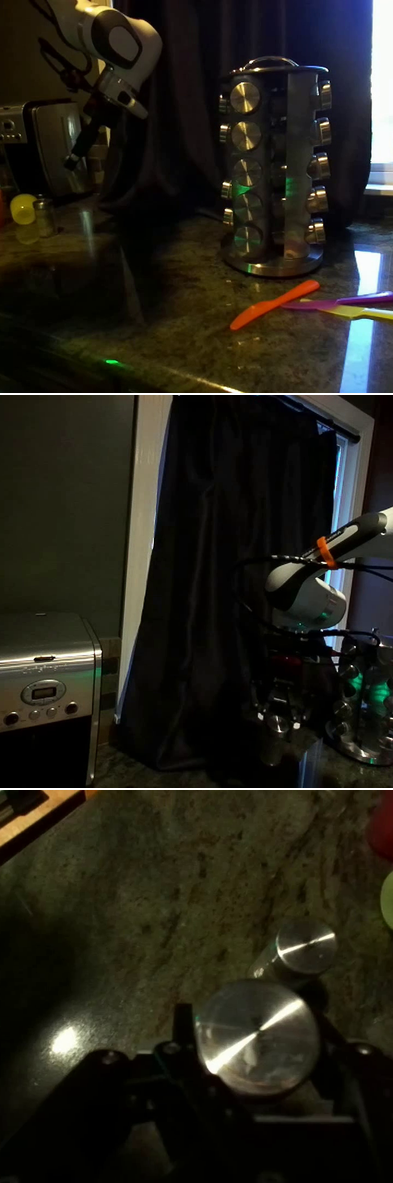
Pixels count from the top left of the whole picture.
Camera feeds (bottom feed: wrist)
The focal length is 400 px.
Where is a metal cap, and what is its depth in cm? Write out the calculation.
Pixel: (259, 1040)
Edge pixels: (208, 1000), (309, 1074)
Span in the image = √((309 − 208)² + (1074 − 1000)²) = 125 px
Real span ≈ 4.3 cm
Depth = focal length × real span / span in the image = 400 × 4.3 / 125 = 13.8 cm
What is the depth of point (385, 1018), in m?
0.362
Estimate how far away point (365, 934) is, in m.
0.383
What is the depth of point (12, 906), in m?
0.366
